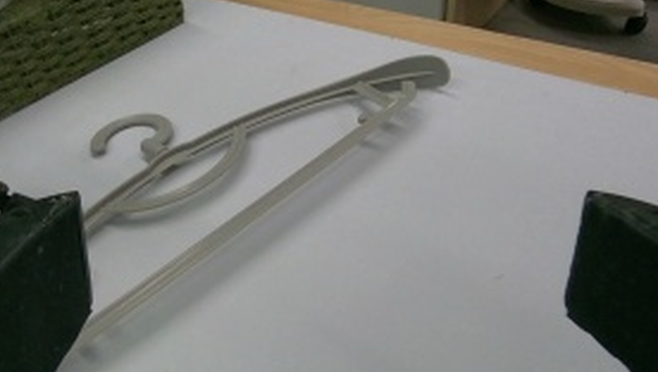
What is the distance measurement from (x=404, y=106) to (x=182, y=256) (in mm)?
205

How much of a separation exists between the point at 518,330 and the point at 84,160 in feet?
1.028

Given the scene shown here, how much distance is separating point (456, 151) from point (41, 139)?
323 mm

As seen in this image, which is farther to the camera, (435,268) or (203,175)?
(203,175)

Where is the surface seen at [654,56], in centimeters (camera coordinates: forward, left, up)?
(162.8, -96.5, 38.9)

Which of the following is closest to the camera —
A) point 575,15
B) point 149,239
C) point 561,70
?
point 149,239

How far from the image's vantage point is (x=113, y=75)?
47.9cm

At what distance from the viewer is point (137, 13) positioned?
1.651 ft

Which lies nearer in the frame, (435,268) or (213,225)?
(435,268)

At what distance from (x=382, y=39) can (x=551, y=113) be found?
17.8 centimetres

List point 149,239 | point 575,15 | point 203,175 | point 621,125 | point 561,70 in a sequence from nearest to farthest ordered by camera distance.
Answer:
point 149,239 → point 203,175 → point 621,125 → point 561,70 → point 575,15

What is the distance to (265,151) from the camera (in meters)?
0.377

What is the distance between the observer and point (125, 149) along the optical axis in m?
0.388

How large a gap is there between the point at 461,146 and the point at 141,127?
248mm

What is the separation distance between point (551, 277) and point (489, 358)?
2.47 inches

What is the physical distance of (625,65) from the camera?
1.542 feet

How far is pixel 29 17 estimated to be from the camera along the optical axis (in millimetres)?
418

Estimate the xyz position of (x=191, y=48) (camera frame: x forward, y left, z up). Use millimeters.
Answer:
(510, 139, 138)

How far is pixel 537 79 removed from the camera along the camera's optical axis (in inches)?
17.03

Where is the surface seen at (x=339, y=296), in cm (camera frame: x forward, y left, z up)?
(27.9, -0.5, -5.9)

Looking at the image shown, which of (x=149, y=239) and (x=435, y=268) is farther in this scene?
(x=149, y=239)

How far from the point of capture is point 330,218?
0.324 metres

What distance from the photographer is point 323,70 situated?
1.519ft
